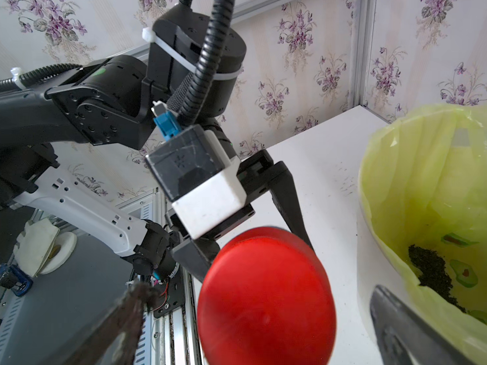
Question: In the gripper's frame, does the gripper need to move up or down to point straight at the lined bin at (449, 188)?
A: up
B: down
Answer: B: down

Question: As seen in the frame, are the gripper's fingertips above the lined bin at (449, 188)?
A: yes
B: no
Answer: B: no

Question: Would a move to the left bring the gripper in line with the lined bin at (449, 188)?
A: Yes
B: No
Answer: B: No

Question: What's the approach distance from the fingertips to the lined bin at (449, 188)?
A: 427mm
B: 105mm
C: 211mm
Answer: C: 211mm

